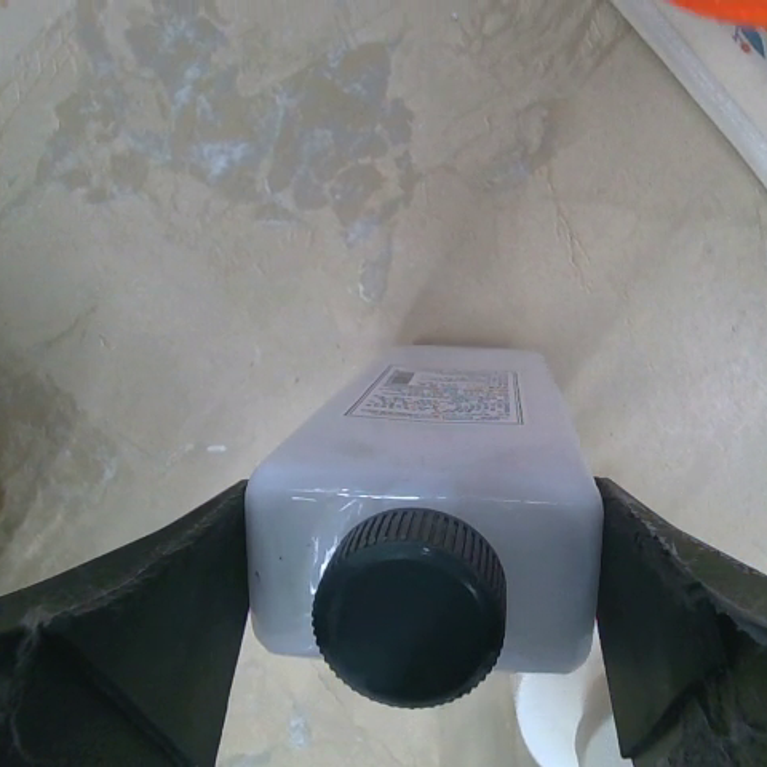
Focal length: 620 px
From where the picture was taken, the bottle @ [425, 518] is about 4 in away.
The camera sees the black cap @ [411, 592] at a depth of 4 in.
